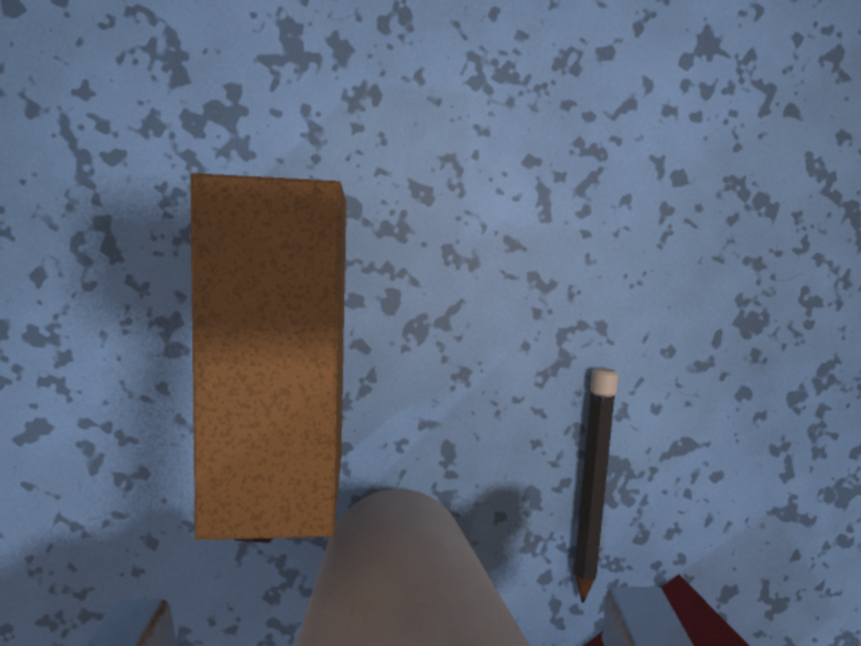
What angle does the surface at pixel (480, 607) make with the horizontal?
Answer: approximately 84°
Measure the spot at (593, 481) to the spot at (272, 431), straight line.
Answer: approximately 0.119 metres
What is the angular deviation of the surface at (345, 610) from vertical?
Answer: approximately 6°
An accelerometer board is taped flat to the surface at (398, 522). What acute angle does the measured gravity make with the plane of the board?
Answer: approximately 6°
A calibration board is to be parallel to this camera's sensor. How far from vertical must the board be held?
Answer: approximately 80°
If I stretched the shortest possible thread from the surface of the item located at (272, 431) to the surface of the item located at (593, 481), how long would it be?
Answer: approximately 0.087 metres
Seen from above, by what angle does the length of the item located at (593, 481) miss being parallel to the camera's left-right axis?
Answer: approximately 87°
